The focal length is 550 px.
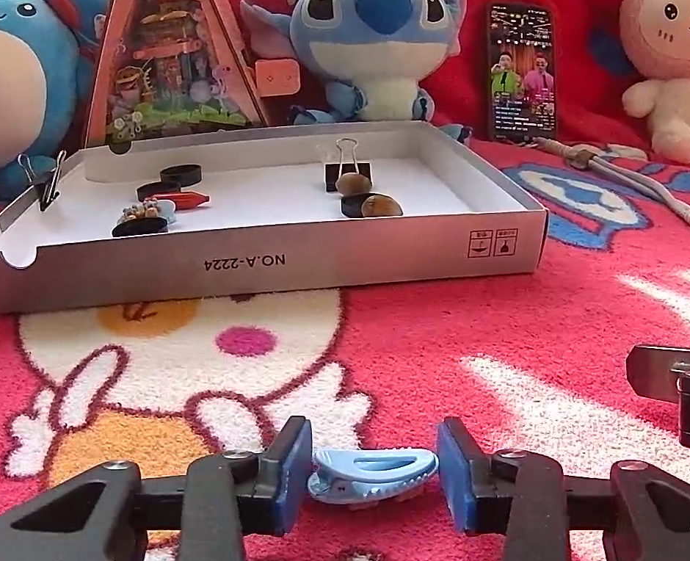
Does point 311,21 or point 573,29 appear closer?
point 311,21

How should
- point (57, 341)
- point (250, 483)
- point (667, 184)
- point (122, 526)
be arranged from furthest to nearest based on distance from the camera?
1. point (667, 184)
2. point (57, 341)
3. point (250, 483)
4. point (122, 526)

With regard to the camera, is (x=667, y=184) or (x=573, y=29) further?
(x=573, y=29)

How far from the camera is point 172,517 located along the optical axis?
9.2 cm

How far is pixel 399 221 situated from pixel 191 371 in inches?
4.54

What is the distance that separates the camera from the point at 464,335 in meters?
0.23

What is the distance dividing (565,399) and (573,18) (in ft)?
1.74

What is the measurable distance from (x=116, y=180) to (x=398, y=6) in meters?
0.28

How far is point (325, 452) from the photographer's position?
0.15 m

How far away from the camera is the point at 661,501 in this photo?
0.08 meters

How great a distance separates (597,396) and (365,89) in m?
0.35

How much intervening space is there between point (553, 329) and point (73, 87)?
0.43m

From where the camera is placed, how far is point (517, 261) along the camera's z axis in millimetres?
272

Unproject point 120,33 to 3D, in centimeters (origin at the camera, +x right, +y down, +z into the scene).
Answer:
(-19.5, -21.2, 40.9)

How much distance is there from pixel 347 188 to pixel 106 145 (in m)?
0.24

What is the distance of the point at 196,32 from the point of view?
1.417 feet

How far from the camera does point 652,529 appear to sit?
6.6 cm

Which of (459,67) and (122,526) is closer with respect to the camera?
(122,526)

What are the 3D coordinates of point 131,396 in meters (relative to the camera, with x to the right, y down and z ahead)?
(-0.080, 0.043, 0.190)

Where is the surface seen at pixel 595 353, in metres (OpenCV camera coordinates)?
(0.106, 0.031, 0.214)

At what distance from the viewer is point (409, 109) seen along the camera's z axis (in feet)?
1.52

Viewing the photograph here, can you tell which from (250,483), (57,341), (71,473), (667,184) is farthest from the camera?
(667,184)

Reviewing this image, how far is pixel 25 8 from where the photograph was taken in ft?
1.25
